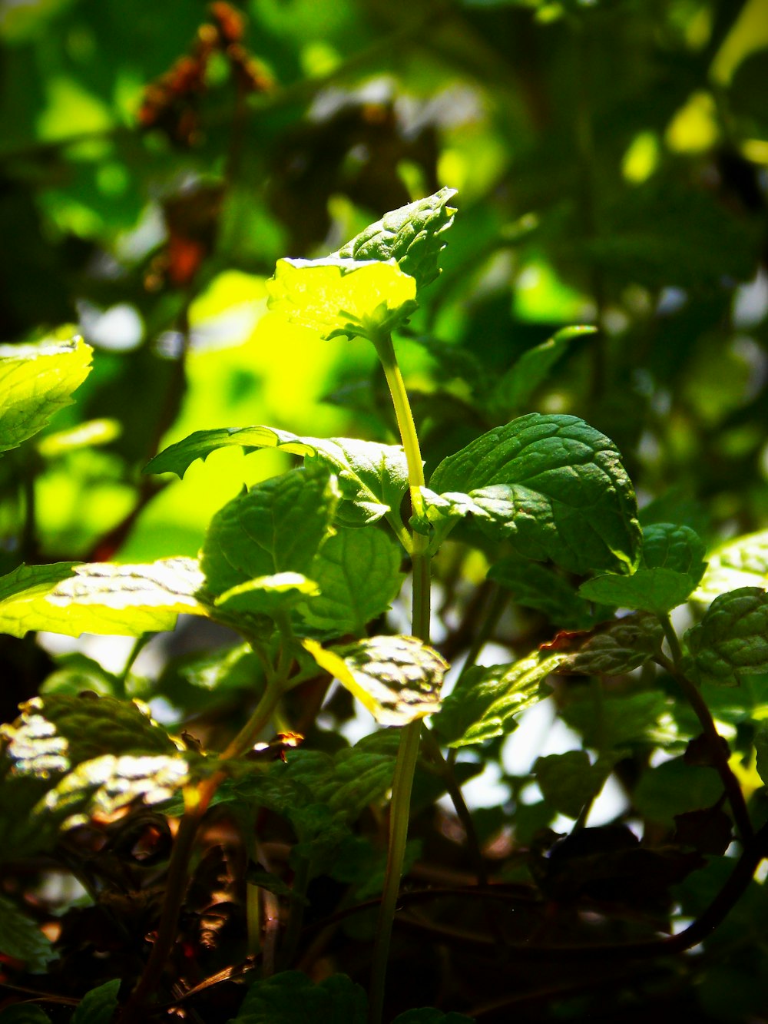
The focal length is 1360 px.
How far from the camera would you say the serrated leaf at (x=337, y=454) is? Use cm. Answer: roughly 19.7 cm
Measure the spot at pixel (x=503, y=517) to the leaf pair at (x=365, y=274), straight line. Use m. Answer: roughly 0.039 m
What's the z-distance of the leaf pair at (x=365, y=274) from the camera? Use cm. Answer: roughly 18.8 cm
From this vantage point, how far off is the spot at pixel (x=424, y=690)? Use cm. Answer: roughly 17.4 cm
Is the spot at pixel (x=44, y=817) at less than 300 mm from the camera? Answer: yes
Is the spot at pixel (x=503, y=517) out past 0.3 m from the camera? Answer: no
